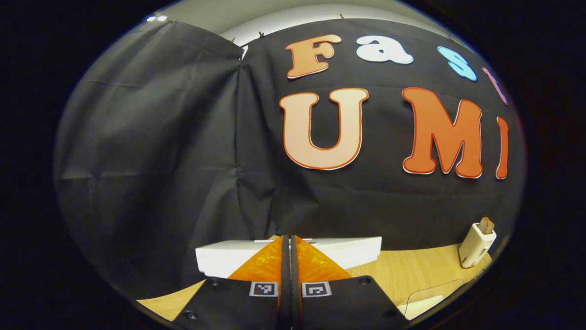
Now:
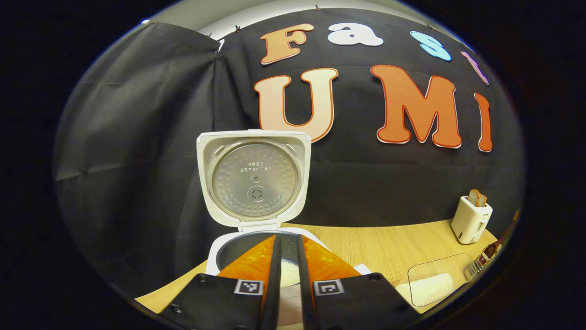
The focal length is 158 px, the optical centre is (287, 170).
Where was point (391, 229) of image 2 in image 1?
[402, 255]
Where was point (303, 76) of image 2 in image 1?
[331, 95]
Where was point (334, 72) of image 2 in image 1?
[365, 93]
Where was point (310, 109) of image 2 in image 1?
[337, 132]
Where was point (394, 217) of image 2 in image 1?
[407, 244]
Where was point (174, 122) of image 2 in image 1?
[194, 133]
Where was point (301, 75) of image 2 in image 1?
[329, 94]
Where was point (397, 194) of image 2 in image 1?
[414, 223]
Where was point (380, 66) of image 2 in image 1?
[412, 88]
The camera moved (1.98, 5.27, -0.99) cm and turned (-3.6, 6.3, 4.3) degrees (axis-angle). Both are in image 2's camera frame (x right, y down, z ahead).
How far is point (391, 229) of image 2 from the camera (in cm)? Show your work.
In image 1: (402, 255)
Lens distortion: too large to triangulate
Depth by eye ≈ 50.5 cm
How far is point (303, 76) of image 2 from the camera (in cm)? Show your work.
In image 1: (331, 95)
Lens distortion: too large to triangulate
Depth by eye ≈ 46.0 cm
